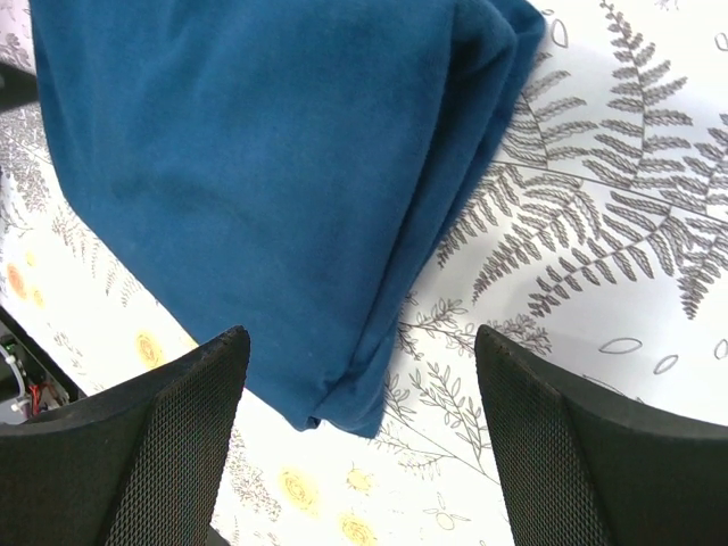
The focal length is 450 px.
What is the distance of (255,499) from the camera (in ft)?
0.971

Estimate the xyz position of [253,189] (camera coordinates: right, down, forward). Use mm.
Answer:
(-42, -34, 170)

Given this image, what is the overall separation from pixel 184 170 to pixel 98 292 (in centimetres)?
20.3

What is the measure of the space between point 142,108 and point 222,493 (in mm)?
260

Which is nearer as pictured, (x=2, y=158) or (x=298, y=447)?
(x=298, y=447)

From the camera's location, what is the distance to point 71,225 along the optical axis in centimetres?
33.4

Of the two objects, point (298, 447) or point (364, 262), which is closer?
point (364, 262)

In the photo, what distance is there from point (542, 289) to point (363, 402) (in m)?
0.086

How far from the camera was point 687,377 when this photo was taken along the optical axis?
0.449 ft

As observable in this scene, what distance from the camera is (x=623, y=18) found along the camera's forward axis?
12.2 cm

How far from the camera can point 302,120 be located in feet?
0.484

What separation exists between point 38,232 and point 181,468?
368mm

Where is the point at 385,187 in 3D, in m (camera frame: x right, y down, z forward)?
(0.007, -0.029, 0.143)

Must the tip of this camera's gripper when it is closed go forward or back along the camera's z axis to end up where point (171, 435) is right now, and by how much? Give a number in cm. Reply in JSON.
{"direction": "back", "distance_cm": 5.8}

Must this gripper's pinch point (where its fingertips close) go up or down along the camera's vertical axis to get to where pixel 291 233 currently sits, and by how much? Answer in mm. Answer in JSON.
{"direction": "up", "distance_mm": 36}

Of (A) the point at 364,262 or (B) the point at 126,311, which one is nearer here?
(A) the point at 364,262

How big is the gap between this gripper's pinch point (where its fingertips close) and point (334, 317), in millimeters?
32

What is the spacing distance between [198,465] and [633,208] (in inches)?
5.48

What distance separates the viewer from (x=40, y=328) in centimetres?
42.8

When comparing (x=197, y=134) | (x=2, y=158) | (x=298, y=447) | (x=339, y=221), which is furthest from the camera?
(x=2, y=158)

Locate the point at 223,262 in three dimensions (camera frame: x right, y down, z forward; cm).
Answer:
(-6.3, -0.7, 20.0)

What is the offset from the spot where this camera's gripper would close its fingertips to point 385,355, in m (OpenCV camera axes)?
(0.010, 0.012, 0.030)

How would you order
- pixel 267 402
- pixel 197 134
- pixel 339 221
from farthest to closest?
pixel 267 402 → pixel 197 134 → pixel 339 221

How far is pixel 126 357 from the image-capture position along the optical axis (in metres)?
0.342

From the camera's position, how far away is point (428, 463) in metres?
0.205

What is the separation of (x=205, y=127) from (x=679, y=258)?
172 millimetres

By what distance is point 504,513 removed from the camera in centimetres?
18.9
